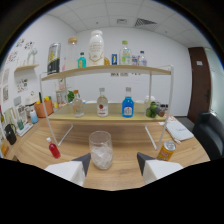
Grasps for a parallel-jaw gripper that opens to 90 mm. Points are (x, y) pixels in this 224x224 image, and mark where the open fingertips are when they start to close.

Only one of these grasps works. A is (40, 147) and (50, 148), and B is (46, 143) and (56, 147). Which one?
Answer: B

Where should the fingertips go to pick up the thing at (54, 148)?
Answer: [[48, 149], [54, 140]]

